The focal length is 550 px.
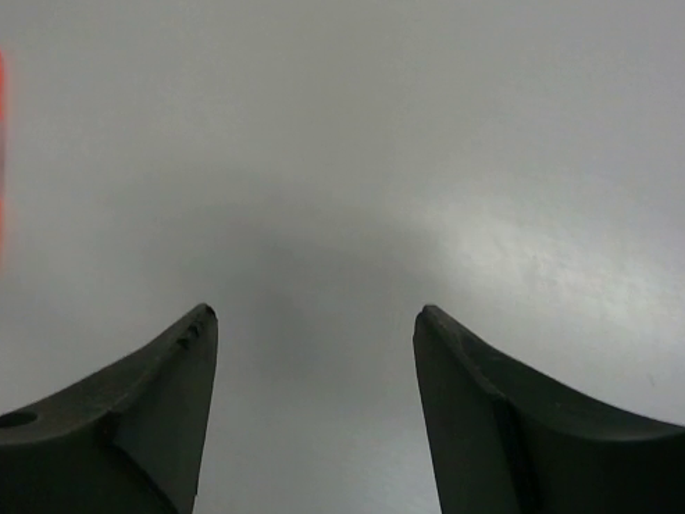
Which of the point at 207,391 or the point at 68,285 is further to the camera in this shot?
the point at 68,285

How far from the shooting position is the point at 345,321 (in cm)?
29.3

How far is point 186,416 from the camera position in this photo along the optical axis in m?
0.113

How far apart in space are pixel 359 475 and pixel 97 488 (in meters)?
0.243

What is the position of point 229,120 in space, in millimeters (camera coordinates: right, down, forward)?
(-63, -77, 300)

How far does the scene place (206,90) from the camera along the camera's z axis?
30.2 cm

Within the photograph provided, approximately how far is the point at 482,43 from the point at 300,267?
152 millimetres

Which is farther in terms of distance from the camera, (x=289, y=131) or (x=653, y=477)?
(x=289, y=131)

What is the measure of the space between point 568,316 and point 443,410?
187 mm

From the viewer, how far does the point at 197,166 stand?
0.303m

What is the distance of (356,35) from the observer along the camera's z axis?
290 millimetres

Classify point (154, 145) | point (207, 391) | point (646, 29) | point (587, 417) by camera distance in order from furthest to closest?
point (154, 145) > point (646, 29) > point (207, 391) > point (587, 417)

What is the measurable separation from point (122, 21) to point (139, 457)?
0.297m

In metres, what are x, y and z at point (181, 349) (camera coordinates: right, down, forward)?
(-0.032, 0.018, 0.108)

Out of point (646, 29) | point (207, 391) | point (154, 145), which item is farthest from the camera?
point (154, 145)

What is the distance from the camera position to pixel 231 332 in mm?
301

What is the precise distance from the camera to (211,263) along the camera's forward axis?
30.3cm

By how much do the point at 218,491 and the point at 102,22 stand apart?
0.277 meters

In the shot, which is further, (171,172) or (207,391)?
(171,172)

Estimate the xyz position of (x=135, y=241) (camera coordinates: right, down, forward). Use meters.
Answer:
(-0.119, -0.009, 0.309)

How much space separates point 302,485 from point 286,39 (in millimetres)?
243

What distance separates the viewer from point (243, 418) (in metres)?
0.301

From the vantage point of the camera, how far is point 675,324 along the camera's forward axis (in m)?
0.271
